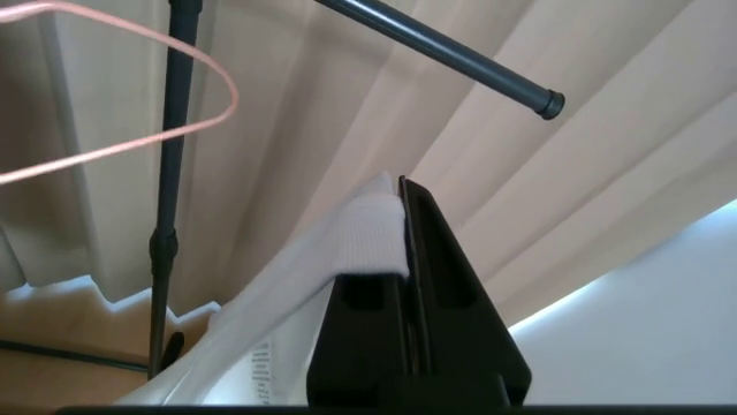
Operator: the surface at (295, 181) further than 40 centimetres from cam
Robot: Yep
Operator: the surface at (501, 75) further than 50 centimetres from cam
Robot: Nope
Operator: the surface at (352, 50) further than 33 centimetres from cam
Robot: Yep
